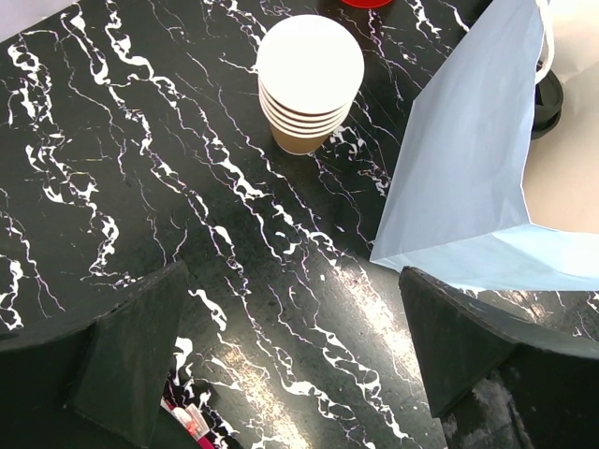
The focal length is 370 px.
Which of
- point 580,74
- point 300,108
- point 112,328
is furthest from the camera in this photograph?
point 580,74

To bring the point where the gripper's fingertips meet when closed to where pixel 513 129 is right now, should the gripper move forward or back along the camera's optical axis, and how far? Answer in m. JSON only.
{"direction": "forward", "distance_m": 0.026}

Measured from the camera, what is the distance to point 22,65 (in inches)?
16.73

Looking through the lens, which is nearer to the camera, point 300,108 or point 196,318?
point 300,108

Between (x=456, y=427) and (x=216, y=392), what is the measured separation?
0.342 metres

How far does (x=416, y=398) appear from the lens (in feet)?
1.323

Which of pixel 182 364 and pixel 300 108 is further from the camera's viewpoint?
pixel 182 364

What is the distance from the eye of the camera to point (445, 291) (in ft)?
0.367

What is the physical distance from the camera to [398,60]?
1.506ft

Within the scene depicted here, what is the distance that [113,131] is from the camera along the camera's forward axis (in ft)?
1.383

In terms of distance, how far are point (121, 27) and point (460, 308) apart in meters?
0.507

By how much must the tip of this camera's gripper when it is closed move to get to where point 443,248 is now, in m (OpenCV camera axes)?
(0.096, -0.006, 0.092)

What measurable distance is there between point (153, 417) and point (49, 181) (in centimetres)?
39.5

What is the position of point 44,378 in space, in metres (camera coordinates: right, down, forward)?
(-0.046, 0.027, 0.065)

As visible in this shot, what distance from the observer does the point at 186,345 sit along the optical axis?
1.293 ft

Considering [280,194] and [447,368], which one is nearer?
[447,368]

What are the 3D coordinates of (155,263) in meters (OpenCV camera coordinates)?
(-0.161, 0.039, 0.404)

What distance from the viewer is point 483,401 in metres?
0.085

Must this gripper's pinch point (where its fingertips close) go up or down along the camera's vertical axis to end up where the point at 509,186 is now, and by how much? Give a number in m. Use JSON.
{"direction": "up", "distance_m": 0.039}

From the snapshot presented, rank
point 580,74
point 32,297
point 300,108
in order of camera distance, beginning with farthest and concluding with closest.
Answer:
1. point 32,297
2. point 580,74
3. point 300,108

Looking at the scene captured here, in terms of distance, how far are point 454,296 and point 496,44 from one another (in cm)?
19.8

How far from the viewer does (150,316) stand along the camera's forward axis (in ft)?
0.360

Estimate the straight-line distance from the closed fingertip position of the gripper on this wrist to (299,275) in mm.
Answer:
266

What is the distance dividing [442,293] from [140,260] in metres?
0.367

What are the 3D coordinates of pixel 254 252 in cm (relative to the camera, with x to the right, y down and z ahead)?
(-5.3, 2.7, 41.3)

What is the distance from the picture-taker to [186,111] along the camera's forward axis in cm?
43.1

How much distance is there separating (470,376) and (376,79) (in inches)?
16.86
